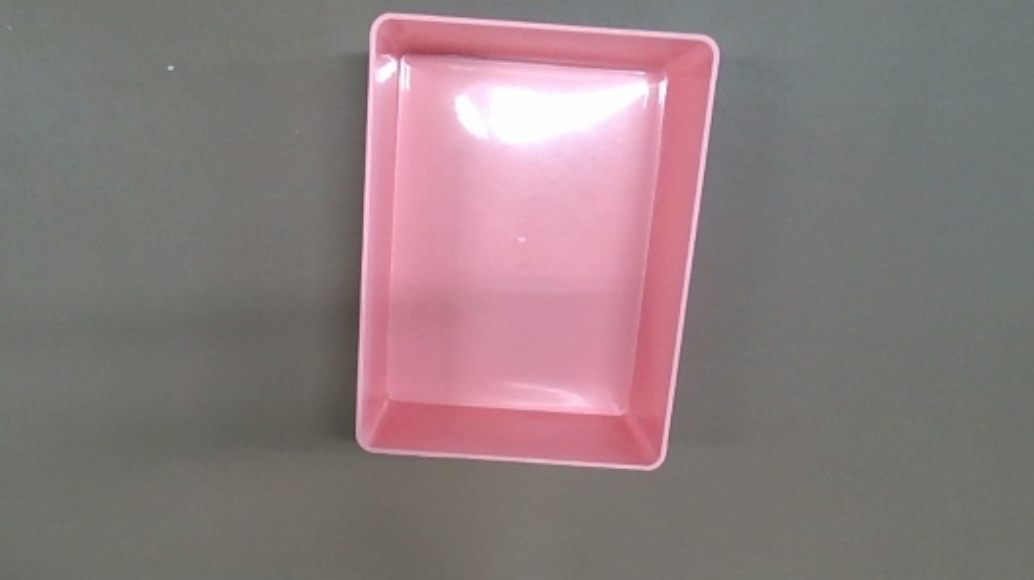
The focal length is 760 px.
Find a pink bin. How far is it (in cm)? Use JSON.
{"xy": [536, 149], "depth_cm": 62.9}
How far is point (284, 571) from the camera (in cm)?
73.2
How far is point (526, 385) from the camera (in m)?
0.681
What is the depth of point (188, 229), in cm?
65.1
